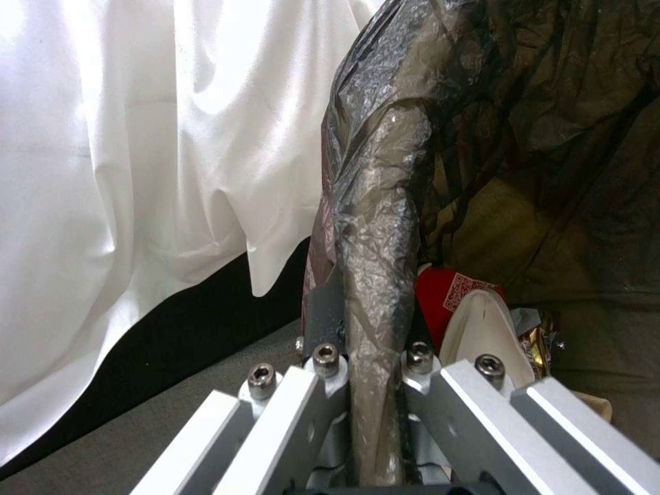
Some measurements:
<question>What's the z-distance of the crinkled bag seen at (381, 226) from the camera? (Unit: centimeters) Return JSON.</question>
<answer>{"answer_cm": 10.7}</answer>
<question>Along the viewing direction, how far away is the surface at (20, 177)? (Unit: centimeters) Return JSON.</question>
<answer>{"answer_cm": 21.1}</answer>
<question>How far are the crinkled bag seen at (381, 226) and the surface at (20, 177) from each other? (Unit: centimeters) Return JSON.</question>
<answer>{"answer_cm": 23.9}</answer>
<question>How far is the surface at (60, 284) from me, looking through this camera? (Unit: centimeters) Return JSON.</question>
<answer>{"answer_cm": 24.0}</answer>
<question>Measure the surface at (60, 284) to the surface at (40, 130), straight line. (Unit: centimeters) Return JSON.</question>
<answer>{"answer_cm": 8.1}</answer>
